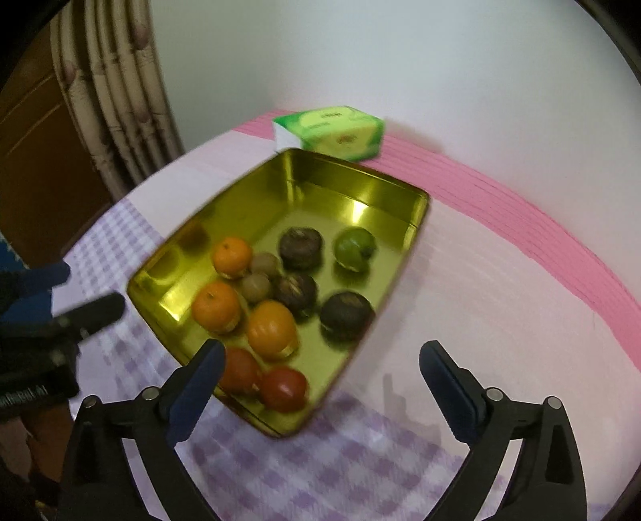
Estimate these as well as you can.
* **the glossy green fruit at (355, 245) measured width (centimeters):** 3.5
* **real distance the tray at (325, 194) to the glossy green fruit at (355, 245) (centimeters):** 10.9
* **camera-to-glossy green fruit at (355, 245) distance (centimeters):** 19.9
